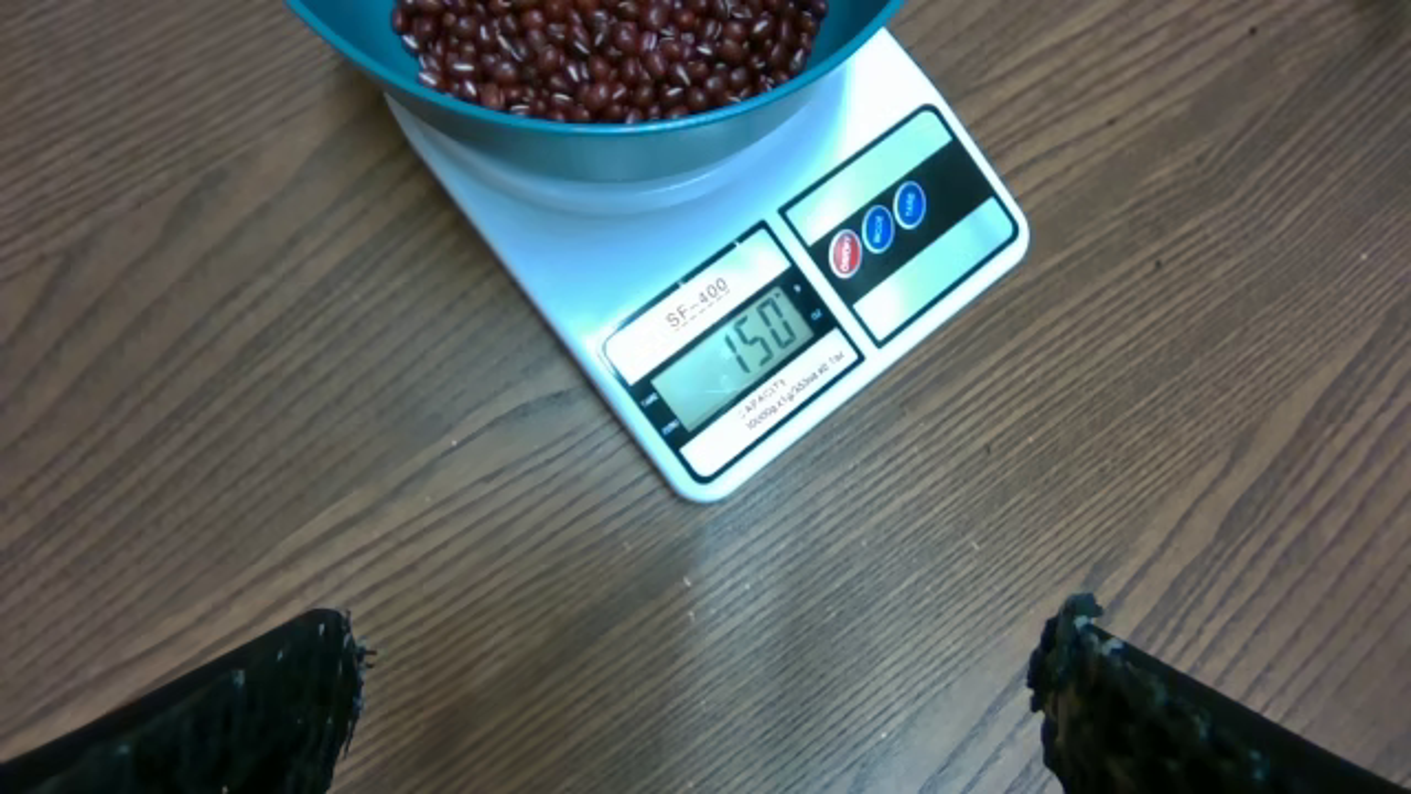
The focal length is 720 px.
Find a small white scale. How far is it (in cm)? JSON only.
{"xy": [737, 285], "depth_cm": 22.7}
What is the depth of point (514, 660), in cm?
22.2
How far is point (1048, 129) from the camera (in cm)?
26.9
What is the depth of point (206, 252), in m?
0.23
